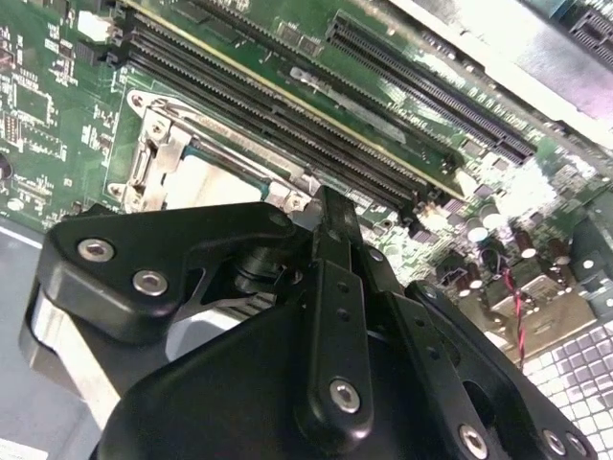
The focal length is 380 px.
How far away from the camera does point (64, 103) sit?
17.2cm

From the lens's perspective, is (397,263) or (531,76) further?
(397,263)

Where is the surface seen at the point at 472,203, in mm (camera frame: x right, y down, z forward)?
(77, -11, 174)

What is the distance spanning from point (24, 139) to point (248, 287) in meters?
0.160

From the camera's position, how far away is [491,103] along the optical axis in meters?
0.145

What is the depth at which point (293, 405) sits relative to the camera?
64mm

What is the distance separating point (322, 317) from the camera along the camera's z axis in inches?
3.04

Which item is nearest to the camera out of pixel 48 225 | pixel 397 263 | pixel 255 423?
pixel 255 423

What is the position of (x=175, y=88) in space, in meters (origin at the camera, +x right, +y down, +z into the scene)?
(-0.053, -0.058, 0.156)

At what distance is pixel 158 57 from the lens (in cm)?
15.2

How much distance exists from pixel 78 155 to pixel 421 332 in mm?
185

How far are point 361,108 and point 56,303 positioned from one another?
0.380 ft

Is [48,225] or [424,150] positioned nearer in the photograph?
[424,150]

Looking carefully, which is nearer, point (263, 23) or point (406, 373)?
point (406, 373)

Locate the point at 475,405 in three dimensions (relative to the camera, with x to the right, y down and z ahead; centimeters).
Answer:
(4.2, 4.3, 9.1)

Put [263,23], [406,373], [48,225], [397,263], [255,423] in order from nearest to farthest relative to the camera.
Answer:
[255,423] < [406,373] < [263,23] < [397,263] < [48,225]

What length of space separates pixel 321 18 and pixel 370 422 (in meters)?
0.130

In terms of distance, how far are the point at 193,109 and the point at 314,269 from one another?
10.5 cm

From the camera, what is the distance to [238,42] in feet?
0.418

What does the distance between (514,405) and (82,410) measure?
7.64 inches

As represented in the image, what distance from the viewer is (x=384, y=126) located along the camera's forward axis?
0.146 meters

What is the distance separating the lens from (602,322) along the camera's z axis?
0.513 ft

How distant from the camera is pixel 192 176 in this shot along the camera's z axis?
178mm
